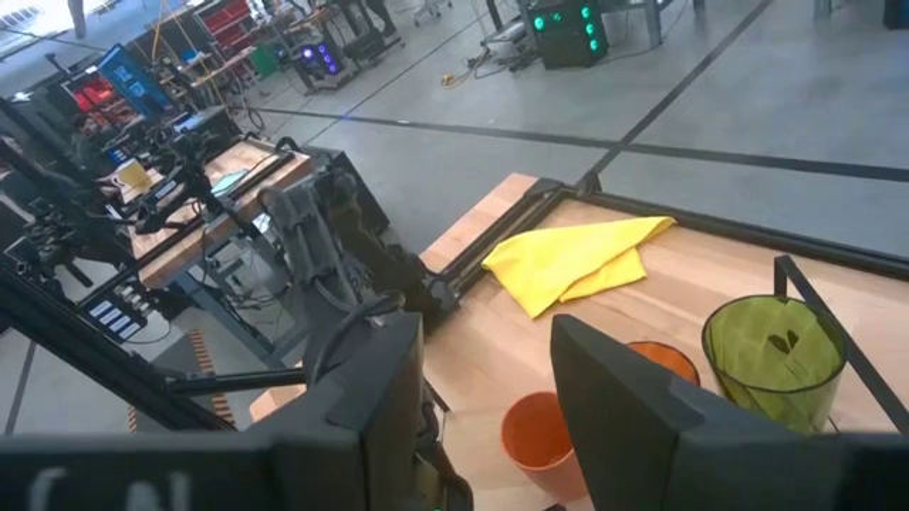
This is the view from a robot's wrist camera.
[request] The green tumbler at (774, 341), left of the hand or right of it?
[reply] right
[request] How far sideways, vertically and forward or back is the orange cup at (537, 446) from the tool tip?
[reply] right 75 millimetres; down 292 millimetres; forward 279 millimetres
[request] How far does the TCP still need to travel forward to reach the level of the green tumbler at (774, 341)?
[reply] roughly 238 millimetres
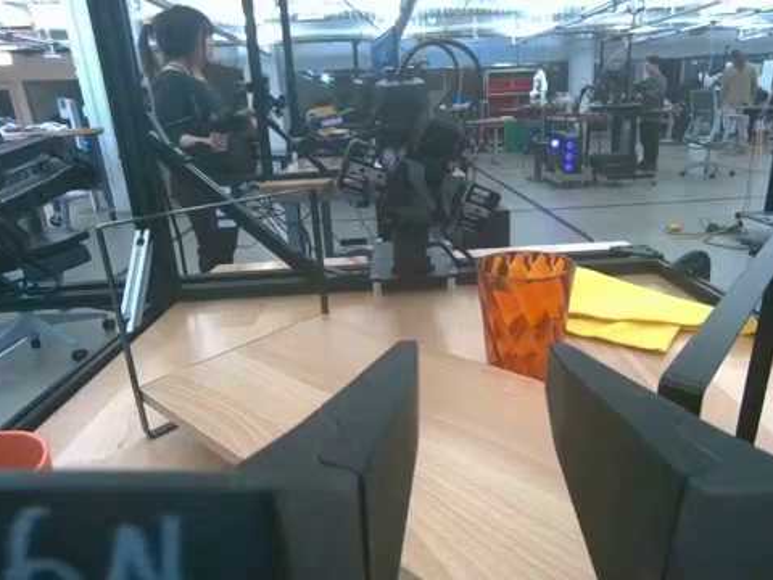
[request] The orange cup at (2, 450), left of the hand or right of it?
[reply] left
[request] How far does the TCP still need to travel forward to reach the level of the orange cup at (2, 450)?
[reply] roughly 128 millimetres
